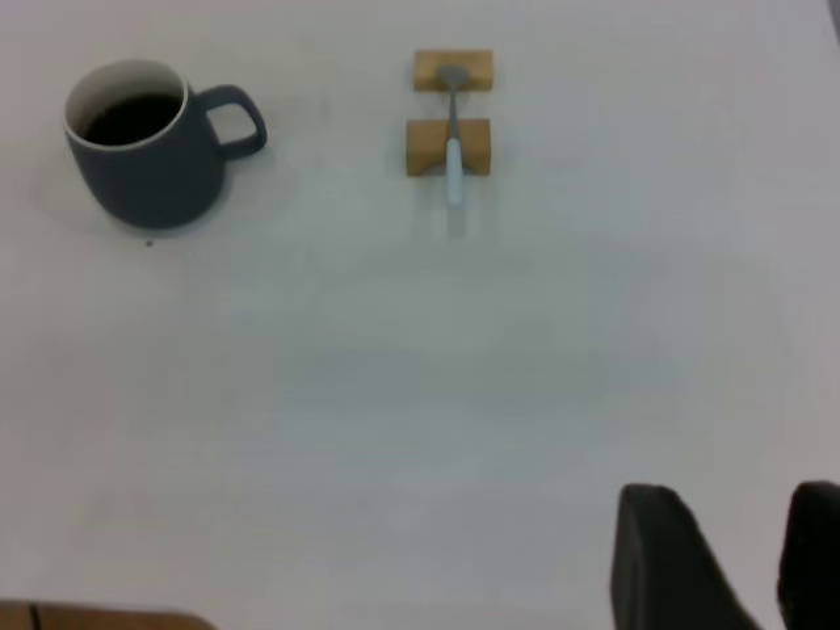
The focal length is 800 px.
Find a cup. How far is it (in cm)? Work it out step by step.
Location: (138, 164)
Edges: (97, 199), (192, 89)
Size in the image = √((192 - 97)² + (199 - 89)²) = 145 px
Actual size ≈ 10.0 cm
Depth = focal length × actual size / size in the image = 800 × 10.0 / 145 = 55.2 cm
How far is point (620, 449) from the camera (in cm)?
48.8
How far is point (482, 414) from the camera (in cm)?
49.9
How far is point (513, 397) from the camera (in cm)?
50.5
